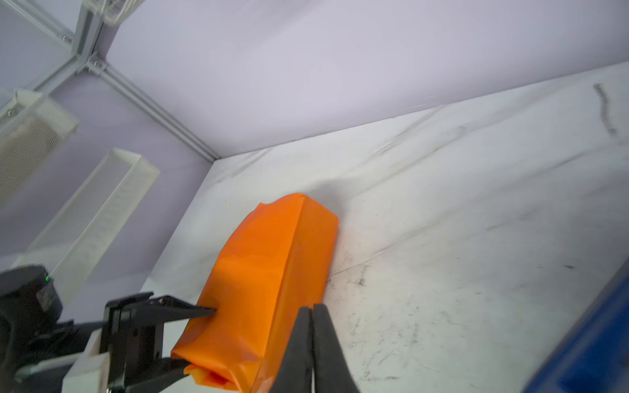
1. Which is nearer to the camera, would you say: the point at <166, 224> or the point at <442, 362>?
The point at <442, 362> sits closer.
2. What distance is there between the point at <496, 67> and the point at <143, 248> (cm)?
Roughly 85.7 cm.
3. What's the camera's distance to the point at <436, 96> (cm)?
Around 33.9 cm.
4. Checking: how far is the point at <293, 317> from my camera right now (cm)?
Maybe 23.7 cm.
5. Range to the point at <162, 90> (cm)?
Close to 58.5 cm.
